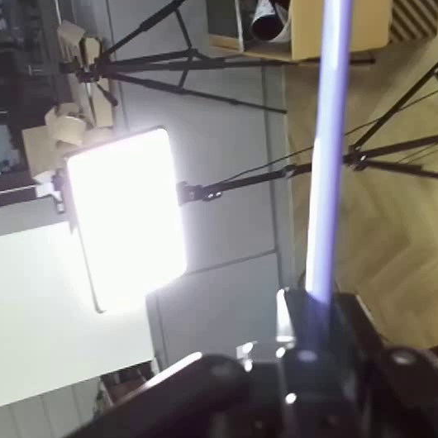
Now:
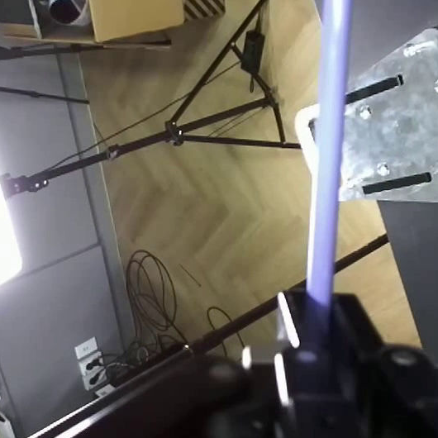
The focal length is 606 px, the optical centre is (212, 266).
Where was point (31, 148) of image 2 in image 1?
[224, 153]
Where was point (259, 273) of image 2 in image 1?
[434, 311]
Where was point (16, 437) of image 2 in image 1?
hidden
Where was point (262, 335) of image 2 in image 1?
hidden
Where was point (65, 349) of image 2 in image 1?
[225, 347]
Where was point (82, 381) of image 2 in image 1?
hidden
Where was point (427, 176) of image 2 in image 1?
out of view
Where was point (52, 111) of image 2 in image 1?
[249, 119]
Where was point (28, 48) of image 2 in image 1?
[231, 59]
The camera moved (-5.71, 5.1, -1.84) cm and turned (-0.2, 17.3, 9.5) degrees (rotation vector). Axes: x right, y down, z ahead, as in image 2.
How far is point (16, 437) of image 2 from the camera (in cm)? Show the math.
Same point in image 1: hidden, so can't triangulate
Depth by eye ≈ 292.5 cm
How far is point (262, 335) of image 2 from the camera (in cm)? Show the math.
Same point in image 1: hidden, so can't triangulate
Depth by eye ≈ 248.3 cm
